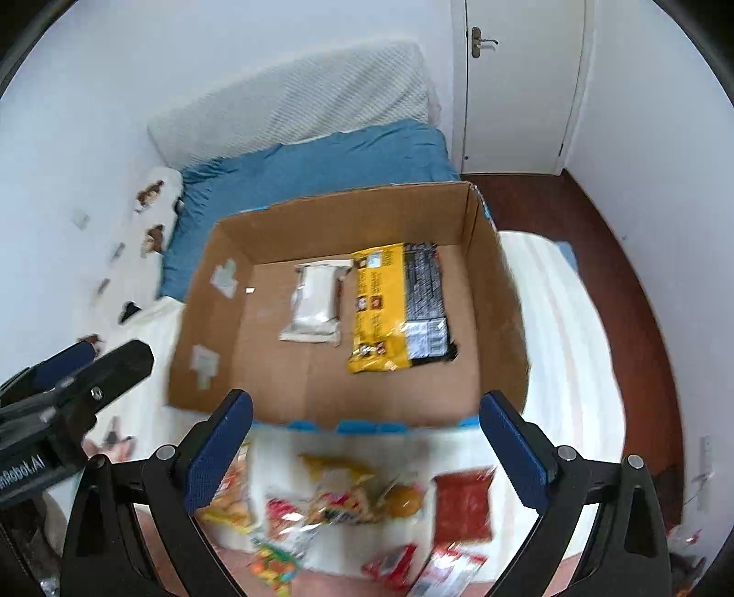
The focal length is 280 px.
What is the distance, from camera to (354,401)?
290mm

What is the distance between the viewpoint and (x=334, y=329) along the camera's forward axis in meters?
0.316

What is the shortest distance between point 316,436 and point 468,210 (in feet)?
0.985

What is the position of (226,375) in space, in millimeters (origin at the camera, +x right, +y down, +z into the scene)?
(-181, 83, 334)

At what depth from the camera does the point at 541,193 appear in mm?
1481

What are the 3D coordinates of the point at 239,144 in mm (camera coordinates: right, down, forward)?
(-677, -900, 1226)

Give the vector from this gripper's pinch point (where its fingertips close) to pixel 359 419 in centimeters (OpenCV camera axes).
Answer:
(-0.7, 7.5, 15.1)

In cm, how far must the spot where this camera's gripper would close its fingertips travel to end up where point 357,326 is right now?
16.9

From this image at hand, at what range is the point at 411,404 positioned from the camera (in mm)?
277

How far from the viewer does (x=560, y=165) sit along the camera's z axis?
58.26 inches

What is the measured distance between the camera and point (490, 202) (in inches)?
57.98

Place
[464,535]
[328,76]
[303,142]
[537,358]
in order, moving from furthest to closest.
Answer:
[303,142], [328,76], [537,358], [464,535]

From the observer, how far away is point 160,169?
108.3 cm

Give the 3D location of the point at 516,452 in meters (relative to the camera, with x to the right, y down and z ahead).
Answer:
(0.049, 0.045, 0.073)

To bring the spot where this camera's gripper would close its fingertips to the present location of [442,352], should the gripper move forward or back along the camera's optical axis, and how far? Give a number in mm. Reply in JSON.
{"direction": "forward", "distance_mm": 141}

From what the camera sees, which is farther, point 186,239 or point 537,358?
point 186,239

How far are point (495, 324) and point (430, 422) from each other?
0.380 feet

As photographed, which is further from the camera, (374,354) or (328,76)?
(328,76)

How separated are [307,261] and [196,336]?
0.181 metres

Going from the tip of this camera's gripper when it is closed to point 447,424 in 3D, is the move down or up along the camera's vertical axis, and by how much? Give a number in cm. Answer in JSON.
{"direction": "down", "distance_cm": 7.6}

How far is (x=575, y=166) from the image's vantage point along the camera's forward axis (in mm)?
1376

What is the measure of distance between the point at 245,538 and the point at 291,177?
1.208 metres

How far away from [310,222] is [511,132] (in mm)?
1705

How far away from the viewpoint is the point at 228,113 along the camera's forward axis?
1.065 metres

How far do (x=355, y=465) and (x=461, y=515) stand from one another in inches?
4.68

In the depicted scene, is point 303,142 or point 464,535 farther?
point 303,142

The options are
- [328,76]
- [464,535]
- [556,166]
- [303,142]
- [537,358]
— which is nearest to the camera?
[464,535]
